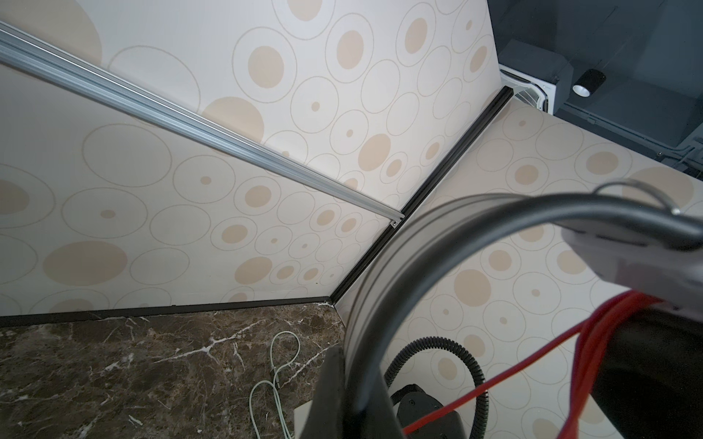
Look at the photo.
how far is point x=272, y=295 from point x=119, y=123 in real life 60.8 cm.
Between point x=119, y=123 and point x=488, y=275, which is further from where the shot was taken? Point x=488, y=275.
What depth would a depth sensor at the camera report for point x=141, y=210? 44.1 cm.
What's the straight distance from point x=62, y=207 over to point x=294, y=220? 41.3 cm.
